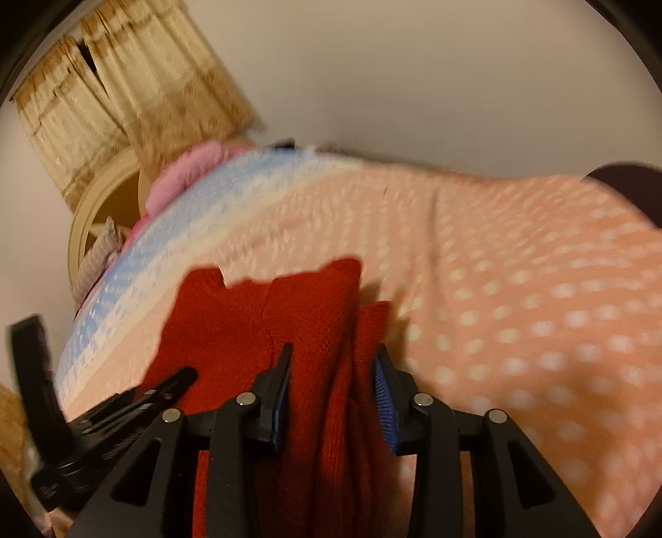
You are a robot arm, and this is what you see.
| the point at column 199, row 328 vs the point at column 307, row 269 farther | point at column 307, row 269 |
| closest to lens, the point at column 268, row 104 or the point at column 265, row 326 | point at column 265, row 326 |
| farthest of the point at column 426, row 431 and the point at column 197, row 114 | point at column 197, row 114 |
